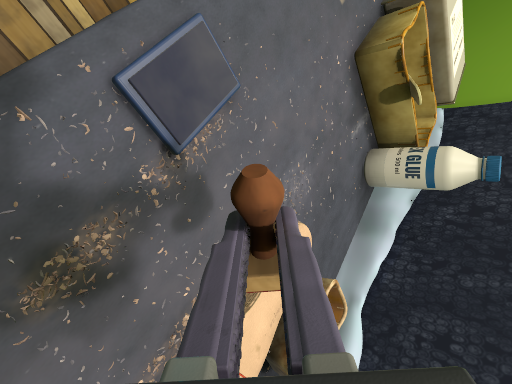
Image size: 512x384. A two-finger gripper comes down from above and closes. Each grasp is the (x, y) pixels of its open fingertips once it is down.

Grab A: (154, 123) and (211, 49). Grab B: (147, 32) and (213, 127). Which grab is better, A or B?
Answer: B

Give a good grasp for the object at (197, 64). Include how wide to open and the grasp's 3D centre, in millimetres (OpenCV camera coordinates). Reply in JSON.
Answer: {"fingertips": [[148, 29], [215, 128]], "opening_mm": 90, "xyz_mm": [-58, -89, 236]}

